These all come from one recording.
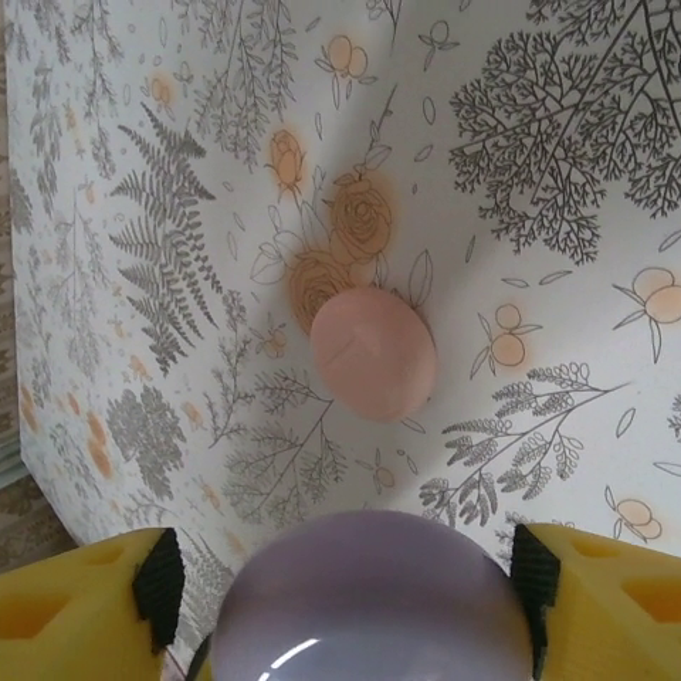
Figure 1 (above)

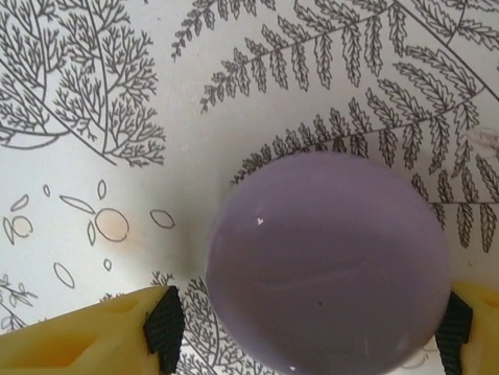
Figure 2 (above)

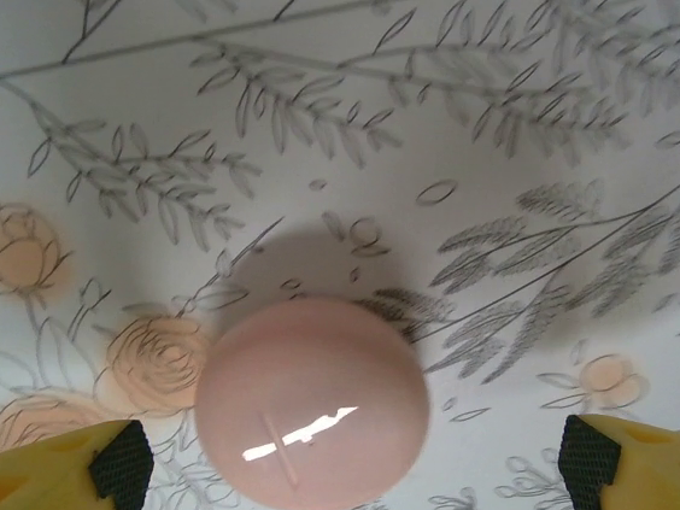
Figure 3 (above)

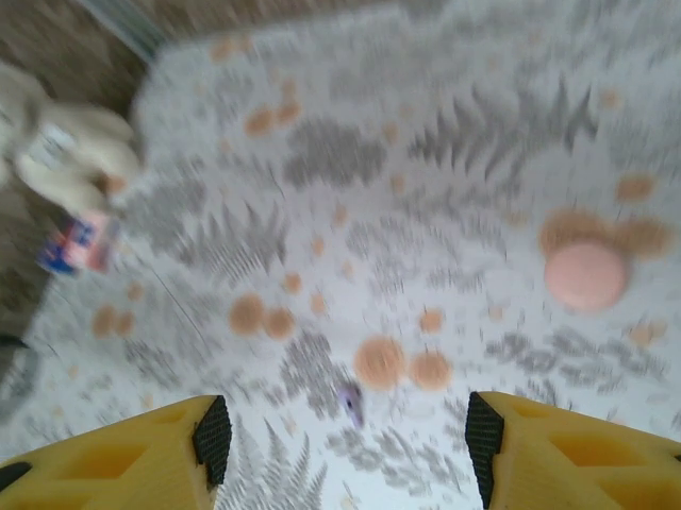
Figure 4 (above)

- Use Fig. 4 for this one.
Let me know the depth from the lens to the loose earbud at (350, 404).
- 32.3 centimeters.
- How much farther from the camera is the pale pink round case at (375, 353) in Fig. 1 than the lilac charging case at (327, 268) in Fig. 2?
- 10.9 centimeters.
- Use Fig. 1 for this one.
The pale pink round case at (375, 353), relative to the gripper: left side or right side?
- Right.
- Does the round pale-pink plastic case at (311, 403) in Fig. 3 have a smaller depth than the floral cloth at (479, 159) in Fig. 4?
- Yes.
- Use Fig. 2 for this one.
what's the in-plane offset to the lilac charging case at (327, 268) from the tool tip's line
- Right 0.3 centimeters, up 2.1 centimeters.
